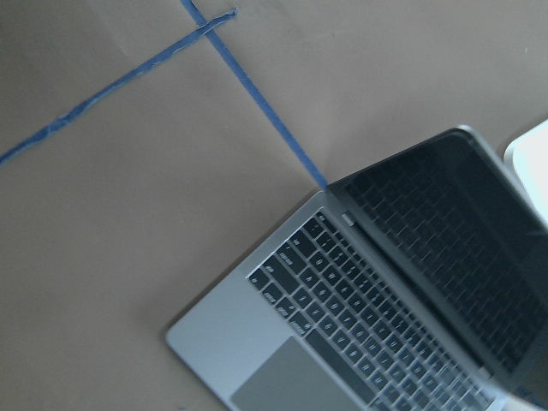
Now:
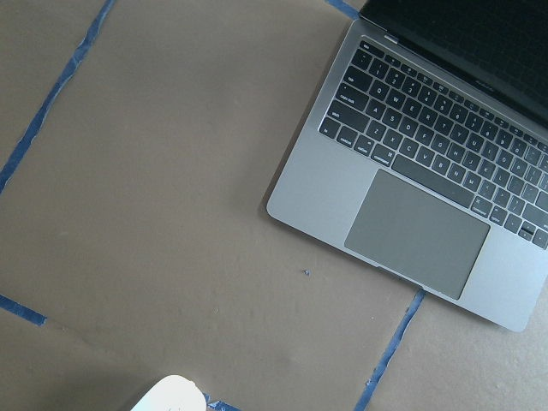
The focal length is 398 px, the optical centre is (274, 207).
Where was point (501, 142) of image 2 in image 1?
[419, 352]
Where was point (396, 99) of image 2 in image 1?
[331, 276]
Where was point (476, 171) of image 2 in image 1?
[385, 373]
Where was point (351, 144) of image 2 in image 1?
[274, 302]
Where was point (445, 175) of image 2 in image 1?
[354, 365]
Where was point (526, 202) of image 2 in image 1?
out of view
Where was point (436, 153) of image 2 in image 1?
[352, 341]
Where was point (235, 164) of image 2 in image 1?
[156, 279]
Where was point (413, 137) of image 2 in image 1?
[335, 318]
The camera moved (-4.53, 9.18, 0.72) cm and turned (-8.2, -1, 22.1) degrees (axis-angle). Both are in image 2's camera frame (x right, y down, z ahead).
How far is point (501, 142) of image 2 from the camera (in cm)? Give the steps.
Match in image 1: (419, 352)
Lens distortion: small
With the camera's turn undone = (419, 352) rotated by (8.2, 1, -22.1) degrees = (455, 229)
Shift in y = 229 − 142 = 87 px
Pixels from centre = 229 − 207 = 22 px
Depth = (focal length × move down − pixels from centre × move ahead) ÷ shift = (398 × 9.18 − 22 × 0.72) ÷ 87 = (3653.64 − 15.84) ÷ 87 = 3637.8 ÷ 87 = 41.8 cm
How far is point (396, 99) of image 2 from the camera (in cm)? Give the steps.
Match in image 1: (331, 276)
Lens distortion: small
With the camera's turn undone = (331, 276) rotated by (8.2, 1, -22.1) degrees = (348, 192)
Shift in y = 192 − 99 = 93 px
Pixels from centre = 192 − 207 = -15 px
Depth = (focal length × move down − pixels from centre × move ahead) ÷ shift = (398 × 9.18 − (-15) × 0.72) ÷ 93 = (3653.64 − (-10.8)) ÷ 93 = 3664.44 ÷ 93 = 39.4 cm
